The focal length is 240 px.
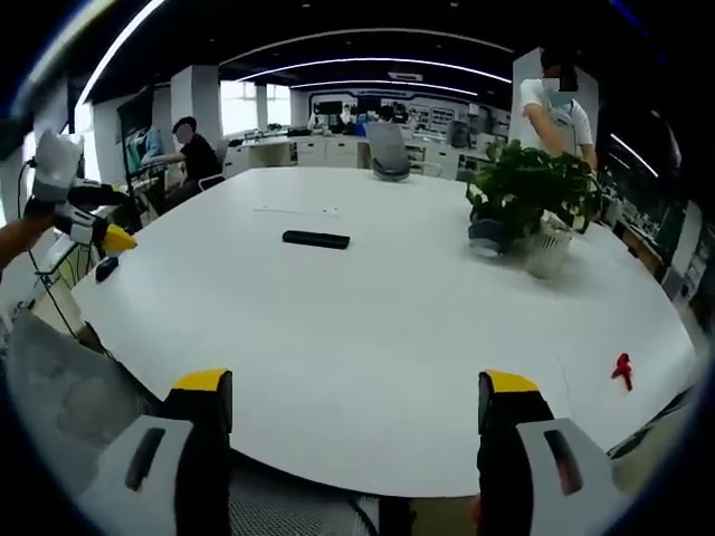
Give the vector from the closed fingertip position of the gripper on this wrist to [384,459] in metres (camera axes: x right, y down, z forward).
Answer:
(0.018, 0.137, 0.050)

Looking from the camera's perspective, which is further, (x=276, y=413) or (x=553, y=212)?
(x=553, y=212)

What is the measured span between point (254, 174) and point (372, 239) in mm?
910

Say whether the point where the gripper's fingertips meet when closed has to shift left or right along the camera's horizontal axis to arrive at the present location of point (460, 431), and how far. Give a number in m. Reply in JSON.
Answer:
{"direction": "right", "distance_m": 0.105}

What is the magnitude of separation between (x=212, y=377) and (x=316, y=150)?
9.588 feet

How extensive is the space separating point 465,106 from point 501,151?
17.795 feet

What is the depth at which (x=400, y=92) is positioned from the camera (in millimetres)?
4414

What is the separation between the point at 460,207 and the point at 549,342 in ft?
1.848

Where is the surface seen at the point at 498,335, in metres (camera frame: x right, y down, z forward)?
(0.220, 0.104, 0.305)

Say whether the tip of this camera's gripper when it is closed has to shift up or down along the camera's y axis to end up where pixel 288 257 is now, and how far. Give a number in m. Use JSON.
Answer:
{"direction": "up", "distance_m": 0.077}

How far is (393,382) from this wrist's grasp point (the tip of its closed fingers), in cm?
15.5

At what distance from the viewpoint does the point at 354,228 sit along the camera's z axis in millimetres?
570

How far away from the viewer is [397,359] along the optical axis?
28.3cm

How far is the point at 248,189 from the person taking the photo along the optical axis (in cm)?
87.5

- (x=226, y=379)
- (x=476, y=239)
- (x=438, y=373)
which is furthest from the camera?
(x=476, y=239)

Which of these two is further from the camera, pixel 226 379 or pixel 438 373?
pixel 438 373

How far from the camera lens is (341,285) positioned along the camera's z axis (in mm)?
398

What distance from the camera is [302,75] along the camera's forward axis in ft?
14.149

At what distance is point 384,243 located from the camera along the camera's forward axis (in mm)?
515

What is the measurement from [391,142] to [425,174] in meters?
0.982

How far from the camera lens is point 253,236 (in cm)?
54.0

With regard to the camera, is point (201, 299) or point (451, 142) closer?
point (201, 299)

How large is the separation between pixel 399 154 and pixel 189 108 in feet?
13.307

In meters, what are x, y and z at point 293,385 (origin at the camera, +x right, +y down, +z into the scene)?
(-0.074, 0.139, 0.247)

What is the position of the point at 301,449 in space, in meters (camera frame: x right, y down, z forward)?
(-0.056, 0.186, 0.184)

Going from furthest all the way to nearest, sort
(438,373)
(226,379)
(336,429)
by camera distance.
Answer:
(438,373)
(336,429)
(226,379)

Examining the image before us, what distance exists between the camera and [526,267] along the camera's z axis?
0.453 m
